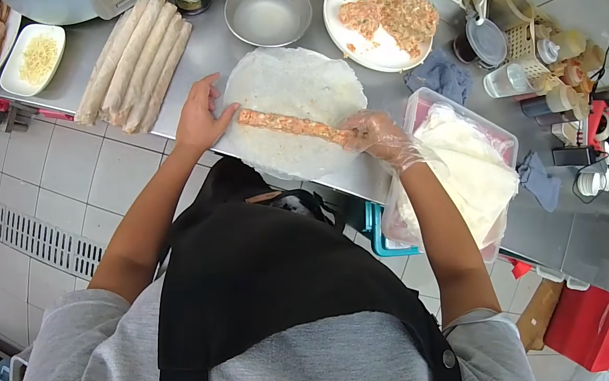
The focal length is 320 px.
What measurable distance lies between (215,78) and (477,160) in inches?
20.72

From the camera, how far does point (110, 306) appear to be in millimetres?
236

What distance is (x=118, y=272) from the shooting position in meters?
0.31

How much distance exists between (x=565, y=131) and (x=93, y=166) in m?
1.71

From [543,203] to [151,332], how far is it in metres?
0.90

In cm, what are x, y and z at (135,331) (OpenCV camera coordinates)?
(-11.2, 9.0, 17.4)

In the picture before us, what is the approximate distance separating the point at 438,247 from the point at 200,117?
39.4 centimetres

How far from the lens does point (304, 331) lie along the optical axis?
21.1 centimetres

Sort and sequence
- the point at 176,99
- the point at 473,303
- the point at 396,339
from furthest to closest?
the point at 176,99
the point at 473,303
the point at 396,339

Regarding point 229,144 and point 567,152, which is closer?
point 229,144

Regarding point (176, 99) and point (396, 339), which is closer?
point (396, 339)

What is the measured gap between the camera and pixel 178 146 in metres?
0.47

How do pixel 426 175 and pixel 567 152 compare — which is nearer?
pixel 426 175

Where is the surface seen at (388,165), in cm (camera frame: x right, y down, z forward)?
(13.7, -4.2, 51.6)

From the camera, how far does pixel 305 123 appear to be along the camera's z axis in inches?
21.58

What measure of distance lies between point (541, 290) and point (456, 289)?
2086 millimetres

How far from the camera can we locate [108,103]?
0.42 m

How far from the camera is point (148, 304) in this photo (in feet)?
0.63

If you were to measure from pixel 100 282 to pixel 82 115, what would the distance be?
0.30 m

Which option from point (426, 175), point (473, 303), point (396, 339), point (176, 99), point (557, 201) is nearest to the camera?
point (396, 339)

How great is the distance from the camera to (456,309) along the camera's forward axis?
0.34 metres

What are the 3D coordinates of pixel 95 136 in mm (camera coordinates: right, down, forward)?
(-911, -258, 1174)

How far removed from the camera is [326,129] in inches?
21.77
